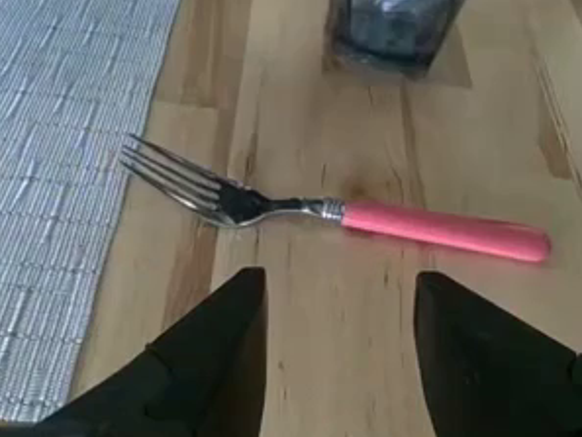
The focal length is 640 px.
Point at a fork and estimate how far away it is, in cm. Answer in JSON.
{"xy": [218, 198], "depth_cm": 28.9}
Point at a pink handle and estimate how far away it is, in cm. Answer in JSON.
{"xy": [496, 238], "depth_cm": 28.4}
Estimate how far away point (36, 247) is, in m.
0.261
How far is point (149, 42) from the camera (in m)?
0.359
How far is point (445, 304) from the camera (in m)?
0.092
